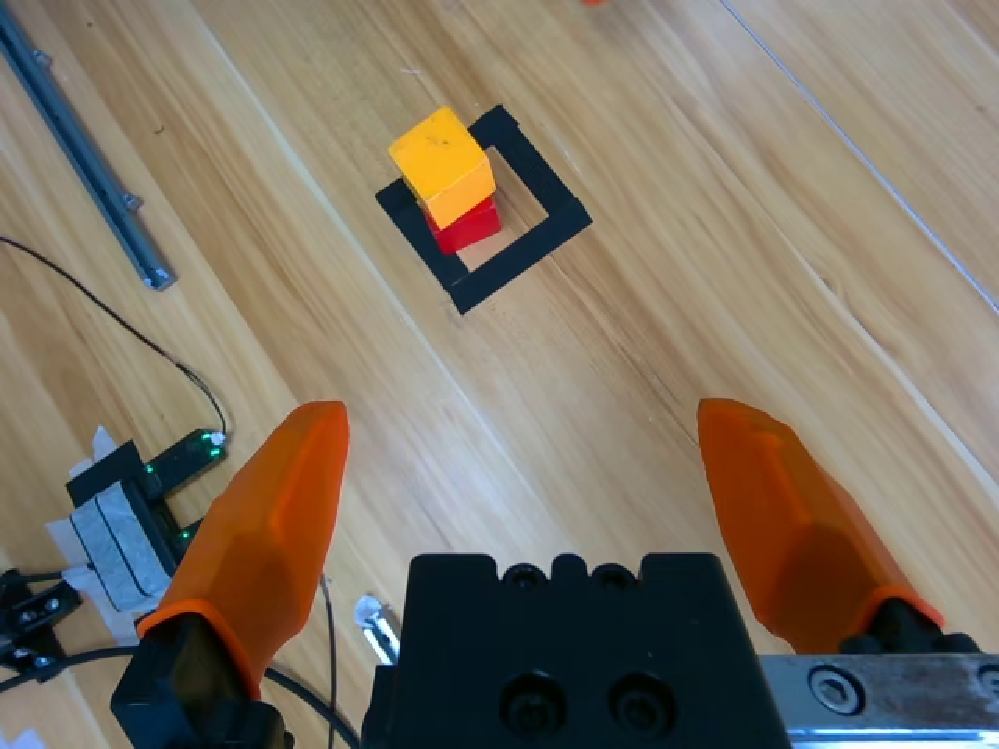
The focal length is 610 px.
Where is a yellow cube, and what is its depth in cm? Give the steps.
Position in the image: (439, 156)
Edges: (415, 126), (473, 206)
Apparent span = sqrt((473 - 415)**2 + (206 - 126)**2) = 99 px
Actual span ~ 5.1 cm
Distance from the camera = focal length * actual span / apparent span = 610 * 5.1 / 99 = 31.4 cm
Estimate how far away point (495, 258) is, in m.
0.392
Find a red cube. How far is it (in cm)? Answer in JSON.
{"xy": [479, 222], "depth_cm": 36.8}
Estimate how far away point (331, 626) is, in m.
0.379
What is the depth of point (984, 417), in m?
0.350
